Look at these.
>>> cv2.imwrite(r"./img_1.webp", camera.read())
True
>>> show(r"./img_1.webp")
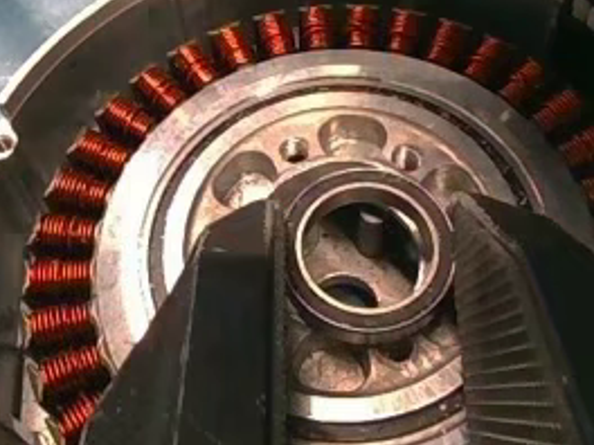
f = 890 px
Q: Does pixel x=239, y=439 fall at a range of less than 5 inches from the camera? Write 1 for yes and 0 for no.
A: 1
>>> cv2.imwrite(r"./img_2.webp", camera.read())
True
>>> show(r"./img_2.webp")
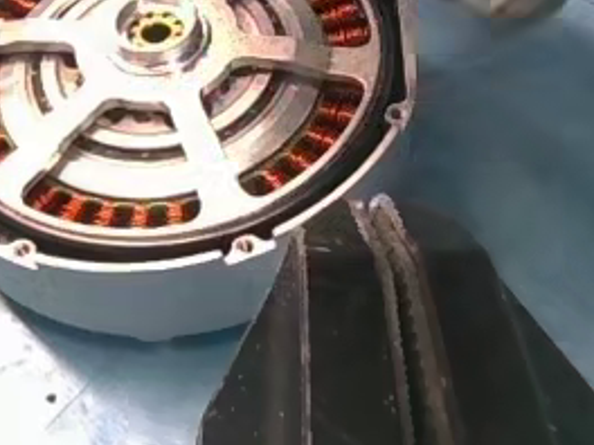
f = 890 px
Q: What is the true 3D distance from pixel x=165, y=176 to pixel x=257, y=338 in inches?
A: 3 inches
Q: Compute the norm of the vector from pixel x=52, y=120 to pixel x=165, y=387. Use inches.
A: 2 inches
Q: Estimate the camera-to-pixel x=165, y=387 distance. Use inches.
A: 6 inches
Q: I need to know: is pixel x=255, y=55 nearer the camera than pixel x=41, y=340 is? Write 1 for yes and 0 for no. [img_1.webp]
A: 0
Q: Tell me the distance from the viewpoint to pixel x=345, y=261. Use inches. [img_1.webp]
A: 4 inches
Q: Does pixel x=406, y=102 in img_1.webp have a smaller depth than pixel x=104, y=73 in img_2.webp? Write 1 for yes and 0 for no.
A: 1
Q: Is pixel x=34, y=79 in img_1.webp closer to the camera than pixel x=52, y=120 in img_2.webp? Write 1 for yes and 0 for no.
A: 1
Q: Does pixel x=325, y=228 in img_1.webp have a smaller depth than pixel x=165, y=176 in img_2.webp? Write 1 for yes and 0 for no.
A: 1
